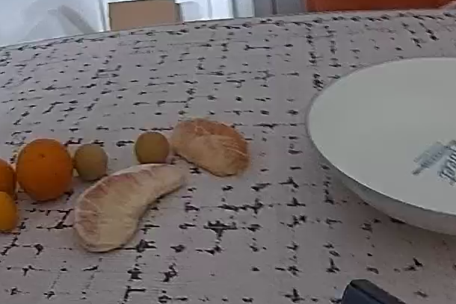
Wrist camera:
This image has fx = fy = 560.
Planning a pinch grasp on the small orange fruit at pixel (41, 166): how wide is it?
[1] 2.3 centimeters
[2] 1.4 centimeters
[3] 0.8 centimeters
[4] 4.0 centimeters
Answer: 4
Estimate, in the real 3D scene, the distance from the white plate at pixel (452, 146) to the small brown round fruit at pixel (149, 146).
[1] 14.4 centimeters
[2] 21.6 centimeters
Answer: 2
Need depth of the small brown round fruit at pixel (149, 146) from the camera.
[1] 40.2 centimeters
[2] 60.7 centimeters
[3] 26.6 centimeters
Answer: 1
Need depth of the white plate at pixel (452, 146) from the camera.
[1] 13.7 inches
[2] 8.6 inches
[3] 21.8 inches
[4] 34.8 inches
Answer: 1
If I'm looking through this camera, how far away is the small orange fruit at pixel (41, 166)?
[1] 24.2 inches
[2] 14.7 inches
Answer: 2
